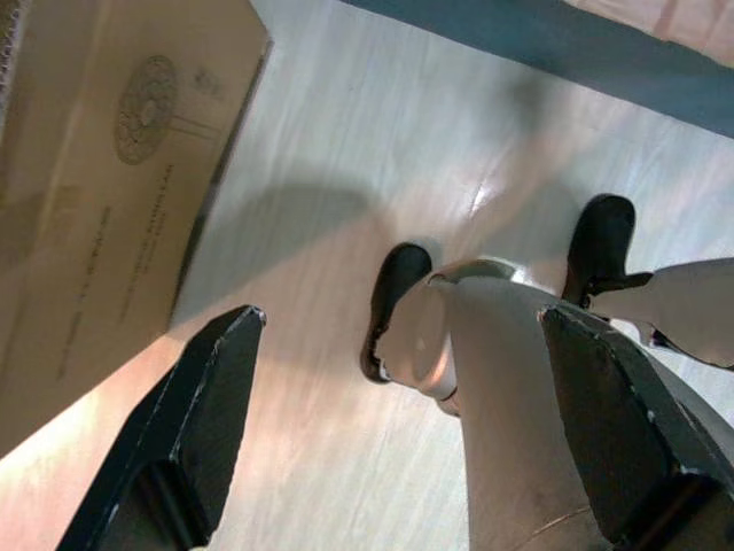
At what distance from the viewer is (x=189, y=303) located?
0.611 metres

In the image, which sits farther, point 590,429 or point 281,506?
point 281,506

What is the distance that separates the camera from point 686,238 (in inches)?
23.50

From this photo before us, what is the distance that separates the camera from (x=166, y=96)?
341 mm

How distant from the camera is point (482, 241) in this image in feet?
1.963

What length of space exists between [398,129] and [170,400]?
0.539m

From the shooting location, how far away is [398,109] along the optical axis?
568 mm

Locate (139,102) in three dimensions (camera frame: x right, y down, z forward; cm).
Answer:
(-15.2, -11.3, 30.6)

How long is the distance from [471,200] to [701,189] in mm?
296

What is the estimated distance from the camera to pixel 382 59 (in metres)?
0.555

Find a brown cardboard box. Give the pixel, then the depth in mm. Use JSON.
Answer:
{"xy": [104, 172], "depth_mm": 301}

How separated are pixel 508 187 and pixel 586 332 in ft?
1.722

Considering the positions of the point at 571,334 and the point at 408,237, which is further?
the point at 408,237

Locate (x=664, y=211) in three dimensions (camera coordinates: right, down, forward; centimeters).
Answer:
(37.7, -8.0, 59.4)

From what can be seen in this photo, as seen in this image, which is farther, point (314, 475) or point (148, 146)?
point (314, 475)

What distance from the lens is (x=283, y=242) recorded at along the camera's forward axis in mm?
594

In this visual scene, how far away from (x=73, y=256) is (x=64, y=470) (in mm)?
548

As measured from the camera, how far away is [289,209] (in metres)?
0.586
